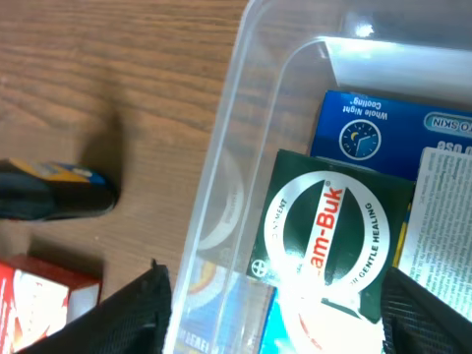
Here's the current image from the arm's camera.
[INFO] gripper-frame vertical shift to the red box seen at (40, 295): down 4.1 inches
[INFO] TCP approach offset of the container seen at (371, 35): 2.3 inches
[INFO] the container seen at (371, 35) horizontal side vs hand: right
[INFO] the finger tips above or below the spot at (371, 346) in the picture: above
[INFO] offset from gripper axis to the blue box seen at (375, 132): right 1.9 inches and up 1.1 inches
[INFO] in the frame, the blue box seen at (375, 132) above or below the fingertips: above
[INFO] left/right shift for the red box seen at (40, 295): left 6.7 inches
